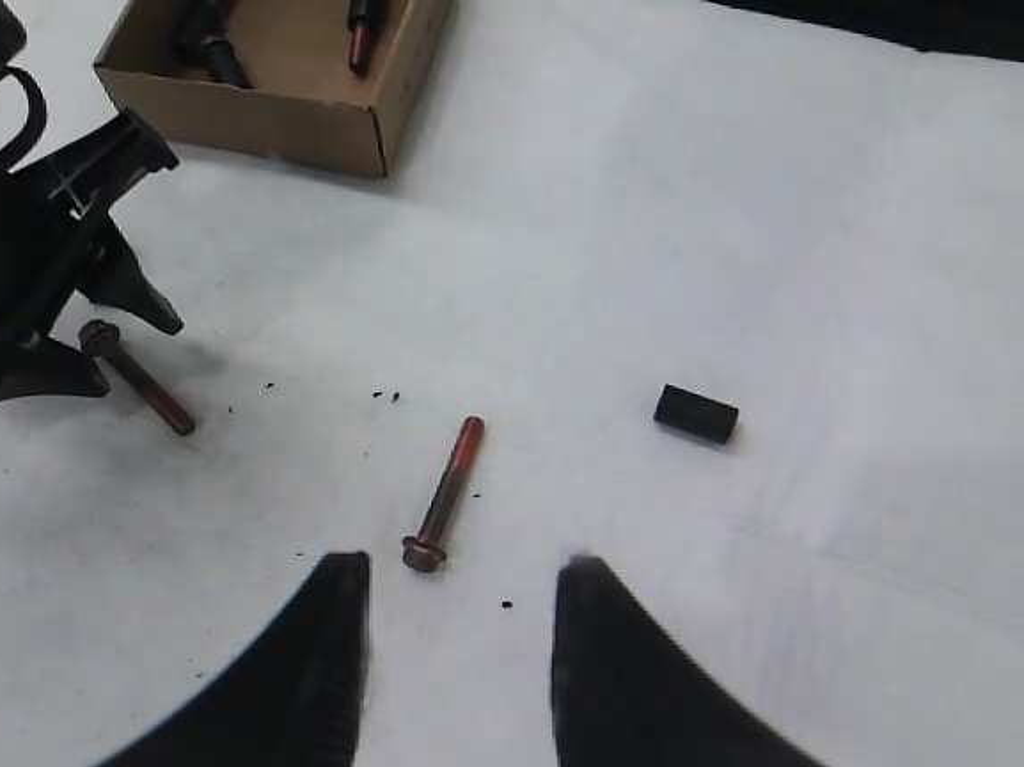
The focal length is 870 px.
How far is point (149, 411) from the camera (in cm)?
41.6
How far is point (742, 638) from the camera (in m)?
0.361
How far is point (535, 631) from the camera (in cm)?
36.6
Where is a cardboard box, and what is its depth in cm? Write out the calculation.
Position in the image: (242, 110)
Edge pixels: (105, 88), (419, 88)
Size in pixels = 419 - 105 = 314 px
True size ≈ 16.2 cm
Distance from the camera = focal length · true size / size in pixels = 870 · 16.2 / 314 = 44.9 cm
